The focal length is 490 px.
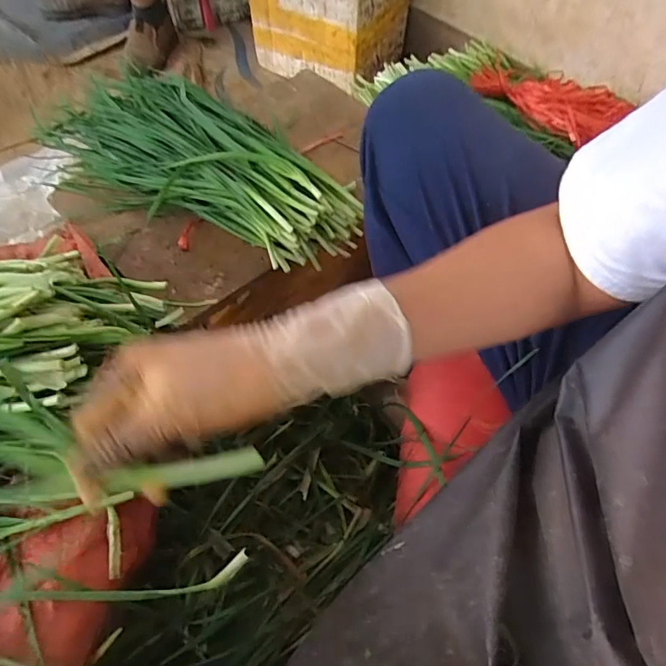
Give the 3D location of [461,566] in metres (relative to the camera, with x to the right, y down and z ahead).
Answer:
(0.089, 0.162, 0.331)

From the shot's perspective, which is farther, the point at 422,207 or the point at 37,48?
the point at 37,48

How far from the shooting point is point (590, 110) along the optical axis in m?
0.981

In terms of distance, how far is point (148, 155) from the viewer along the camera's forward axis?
65.7cm

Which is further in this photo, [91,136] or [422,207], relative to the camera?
[91,136]

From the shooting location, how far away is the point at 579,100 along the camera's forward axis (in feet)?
3.266

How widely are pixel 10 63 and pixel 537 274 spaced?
155.9 centimetres

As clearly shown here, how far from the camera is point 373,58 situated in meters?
1.359

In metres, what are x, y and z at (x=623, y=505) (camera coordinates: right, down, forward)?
(0.149, 0.089, 0.247)

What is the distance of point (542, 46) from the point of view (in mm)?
1246

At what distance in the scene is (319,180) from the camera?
2.031 feet

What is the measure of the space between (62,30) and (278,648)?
171.0 centimetres

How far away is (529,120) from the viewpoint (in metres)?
0.984

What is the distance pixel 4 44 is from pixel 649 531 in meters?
1.802

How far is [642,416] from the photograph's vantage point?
0.236m

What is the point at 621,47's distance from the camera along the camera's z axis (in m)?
1.135

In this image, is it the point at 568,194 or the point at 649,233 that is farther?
the point at 568,194

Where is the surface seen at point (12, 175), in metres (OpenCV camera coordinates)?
(-0.608, -0.298, 0.944)

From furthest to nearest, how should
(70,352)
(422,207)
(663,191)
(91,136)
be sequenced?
(91,136) → (422,207) → (70,352) → (663,191)

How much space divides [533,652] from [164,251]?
1.837 ft

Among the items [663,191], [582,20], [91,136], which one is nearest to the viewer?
[663,191]

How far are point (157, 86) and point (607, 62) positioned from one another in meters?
1.030

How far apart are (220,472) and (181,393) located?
2.08 inches
